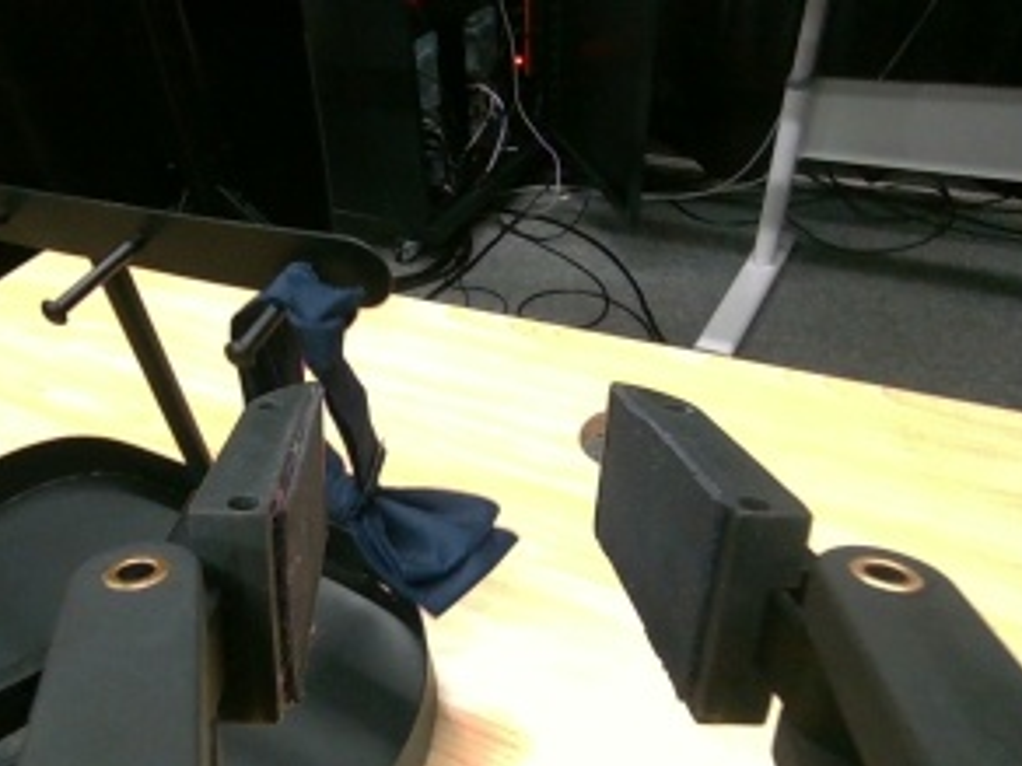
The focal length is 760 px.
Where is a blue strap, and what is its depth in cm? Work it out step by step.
Position in the image: (432, 540)
Opposite edges: (265, 291), (471, 586)
Size in the image = √((471 - 265)² + (586 - 291)²) = 360 px
Actual size ≈ 11.3 cm
Depth = focal length · actual size / size in the image = 760 · 11.3 / 360 = 23.9 cm
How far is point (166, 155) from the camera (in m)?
1.523
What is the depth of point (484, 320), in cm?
50.3
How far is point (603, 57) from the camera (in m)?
1.507
